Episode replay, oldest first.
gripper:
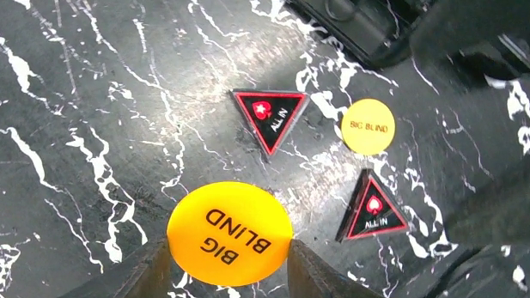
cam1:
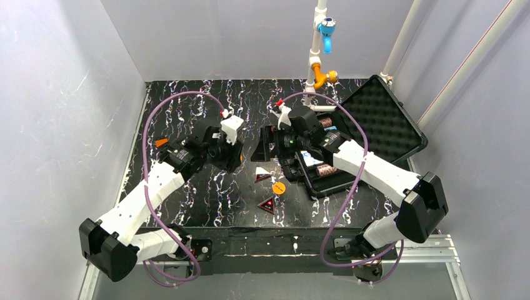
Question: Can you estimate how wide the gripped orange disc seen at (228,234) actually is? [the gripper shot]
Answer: 49 millimetres

